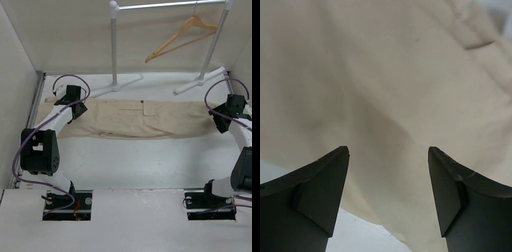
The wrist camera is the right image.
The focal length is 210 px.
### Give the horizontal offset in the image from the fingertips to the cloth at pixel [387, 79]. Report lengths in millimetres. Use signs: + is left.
5

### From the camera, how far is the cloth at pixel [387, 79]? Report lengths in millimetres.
209

